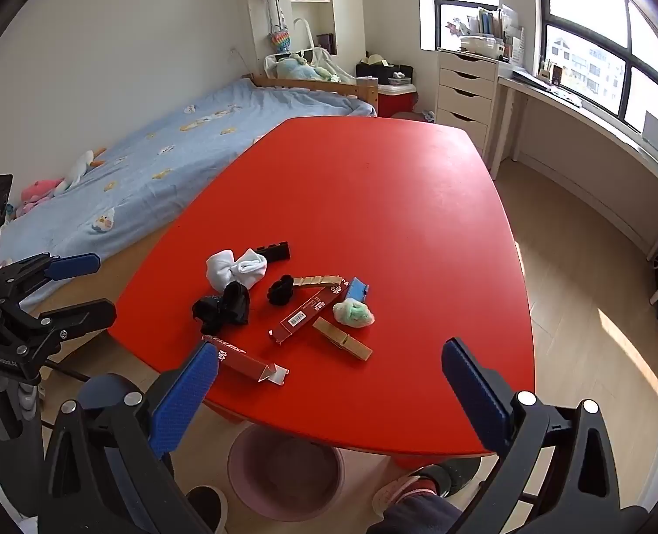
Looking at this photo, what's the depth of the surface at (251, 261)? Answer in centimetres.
28.7
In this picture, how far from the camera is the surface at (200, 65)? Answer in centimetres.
121.8
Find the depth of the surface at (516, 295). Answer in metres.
0.255
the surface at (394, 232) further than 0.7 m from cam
No.
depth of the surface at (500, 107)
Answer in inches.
38.9
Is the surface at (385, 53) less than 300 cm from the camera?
Yes.
